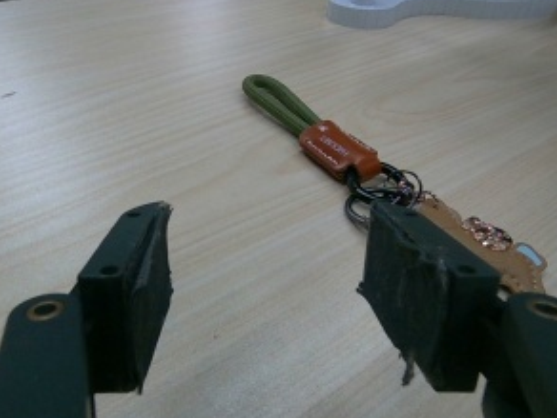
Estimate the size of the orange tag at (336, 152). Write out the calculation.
Actual size ≈ 4.1 cm
Endpoints: (304, 131), (375, 177)
Size in the image = √((375 - 304)² + (177 - 131)²) = 85 px
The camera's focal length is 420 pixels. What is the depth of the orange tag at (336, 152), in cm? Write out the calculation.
Depth = focal length × actual size / size in the image = 420 × 4.1 / 85 = 20.3 cm
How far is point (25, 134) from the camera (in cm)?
21.9
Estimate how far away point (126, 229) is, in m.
0.09
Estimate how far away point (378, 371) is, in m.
0.13
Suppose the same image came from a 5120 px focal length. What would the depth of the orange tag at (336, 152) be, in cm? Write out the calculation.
Depth = focal length × actual size / size in the image = 5120 × 4.1 / 85 = 247.0 cm
